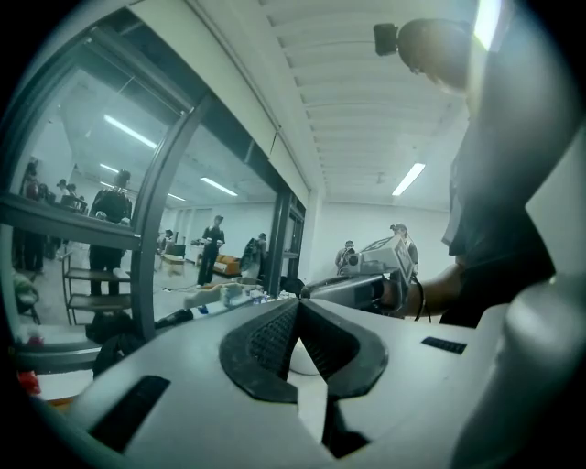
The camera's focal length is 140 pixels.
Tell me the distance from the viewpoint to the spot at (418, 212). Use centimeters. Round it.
315 cm.
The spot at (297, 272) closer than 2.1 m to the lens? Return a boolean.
False
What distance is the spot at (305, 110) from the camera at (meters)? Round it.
1.48 m.
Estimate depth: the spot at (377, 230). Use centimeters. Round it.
342 cm.
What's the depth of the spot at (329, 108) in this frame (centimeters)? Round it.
139 cm.
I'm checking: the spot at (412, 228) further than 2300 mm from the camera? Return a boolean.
True
